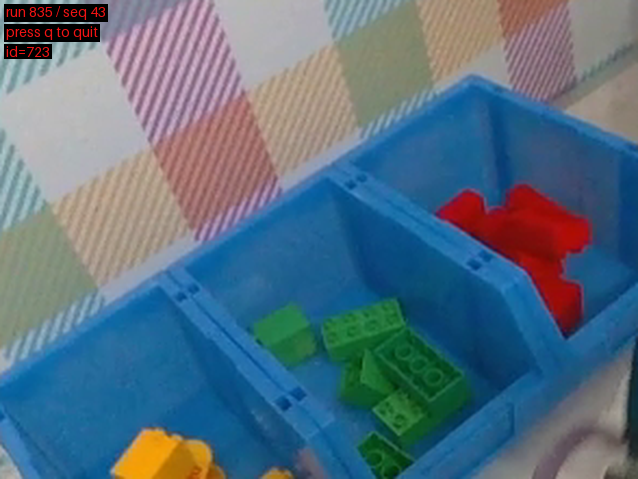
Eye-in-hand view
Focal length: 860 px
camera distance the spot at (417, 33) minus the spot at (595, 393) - 174 mm.
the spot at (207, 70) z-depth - 657 mm.
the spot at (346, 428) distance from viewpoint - 612 mm.
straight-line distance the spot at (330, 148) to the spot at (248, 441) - 272 mm.
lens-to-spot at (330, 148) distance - 757 mm.
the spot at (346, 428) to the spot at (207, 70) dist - 288 mm.
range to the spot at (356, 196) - 633 mm.
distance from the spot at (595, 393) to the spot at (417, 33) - 352 mm.
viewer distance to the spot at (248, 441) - 623 mm.
